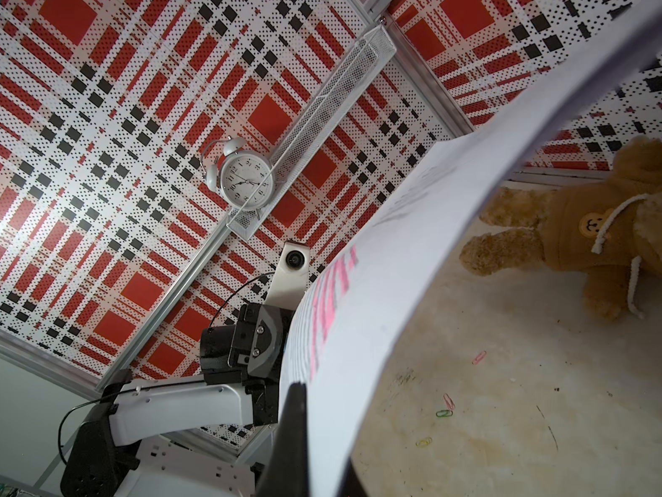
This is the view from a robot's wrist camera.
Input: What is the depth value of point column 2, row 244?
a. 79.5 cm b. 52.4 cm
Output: b
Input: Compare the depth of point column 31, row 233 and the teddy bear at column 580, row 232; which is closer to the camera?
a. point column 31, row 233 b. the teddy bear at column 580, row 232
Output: b
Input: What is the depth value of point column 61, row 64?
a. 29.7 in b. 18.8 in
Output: b
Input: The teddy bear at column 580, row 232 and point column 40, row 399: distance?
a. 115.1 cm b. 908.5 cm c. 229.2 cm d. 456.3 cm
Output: a
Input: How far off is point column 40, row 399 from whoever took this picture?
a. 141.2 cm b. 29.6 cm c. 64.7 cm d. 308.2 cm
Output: c
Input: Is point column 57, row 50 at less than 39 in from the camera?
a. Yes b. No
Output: a
